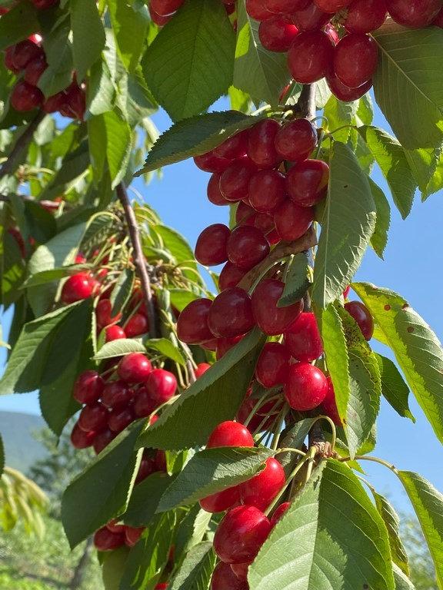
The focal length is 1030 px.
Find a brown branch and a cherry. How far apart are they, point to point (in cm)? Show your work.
Brown branch: at (138, 257), depth ≈ 79.2 cm
Cherry: at (241, 535), depth ≈ 38.5 cm
Difference across the image ≈ 13.8 cm
Depth difference = 79.2 − 38.5 = 40.7 cm
Distance = √(difference across the image² + depth difference²) = √(13.8² + 40.7²) = 43.0 cm
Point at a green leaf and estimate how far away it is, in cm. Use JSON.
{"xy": [342, 227], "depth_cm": 39.8}
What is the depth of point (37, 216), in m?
0.91
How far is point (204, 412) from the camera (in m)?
0.44
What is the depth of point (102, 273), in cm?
81.5
